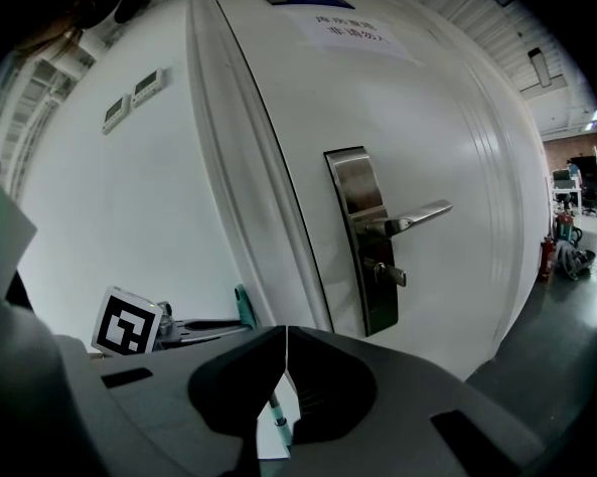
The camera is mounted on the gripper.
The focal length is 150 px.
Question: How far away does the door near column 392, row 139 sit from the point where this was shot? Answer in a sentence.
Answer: In this image, the depth of the door near column 392, row 139 is roughly 225 mm.

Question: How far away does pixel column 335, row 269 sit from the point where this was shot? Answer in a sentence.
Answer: In this image, the depth of pixel column 335, row 269 is roughly 235 mm.

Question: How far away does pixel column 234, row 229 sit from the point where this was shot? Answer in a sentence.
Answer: In this image, the depth of pixel column 234, row 229 is roughly 193 mm.

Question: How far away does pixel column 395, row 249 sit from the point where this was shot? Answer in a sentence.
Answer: In this image, the depth of pixel column 395, row 249 is roughly 238 mm.

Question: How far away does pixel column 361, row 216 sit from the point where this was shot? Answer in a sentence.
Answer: In this image, the depth of pixel column 361, row 216 is roughly 222 mm.

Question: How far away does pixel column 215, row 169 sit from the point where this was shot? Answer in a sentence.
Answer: In this image, the depth of pixel column 215, row 169 is roughly 183 mm.

